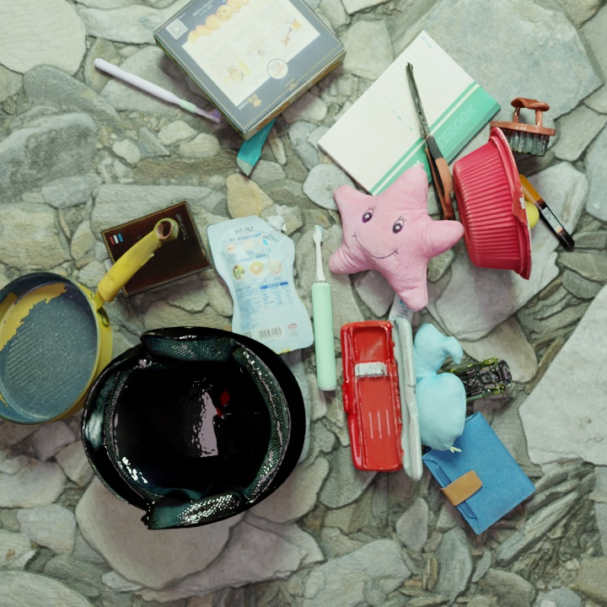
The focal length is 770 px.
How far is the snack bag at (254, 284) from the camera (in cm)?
103.6
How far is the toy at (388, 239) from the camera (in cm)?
100.2
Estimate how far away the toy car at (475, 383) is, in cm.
104.1
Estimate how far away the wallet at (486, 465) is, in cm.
104.1
